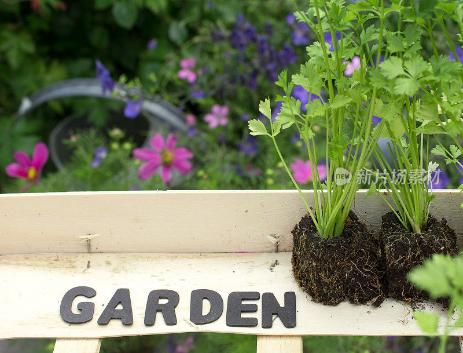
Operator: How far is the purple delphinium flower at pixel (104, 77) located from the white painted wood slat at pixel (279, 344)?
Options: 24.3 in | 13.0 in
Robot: 13.0 in
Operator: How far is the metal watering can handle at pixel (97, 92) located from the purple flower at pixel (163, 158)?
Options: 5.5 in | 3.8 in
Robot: 5.5 in
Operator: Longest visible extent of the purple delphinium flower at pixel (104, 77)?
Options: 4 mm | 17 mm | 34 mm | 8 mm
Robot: 34 mm
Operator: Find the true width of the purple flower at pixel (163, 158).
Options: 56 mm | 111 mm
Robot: 56 mm
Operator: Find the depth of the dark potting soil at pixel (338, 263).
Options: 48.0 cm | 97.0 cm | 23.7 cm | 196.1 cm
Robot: 48.0 cm
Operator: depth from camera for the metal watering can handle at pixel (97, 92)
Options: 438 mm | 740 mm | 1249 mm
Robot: 740 mm
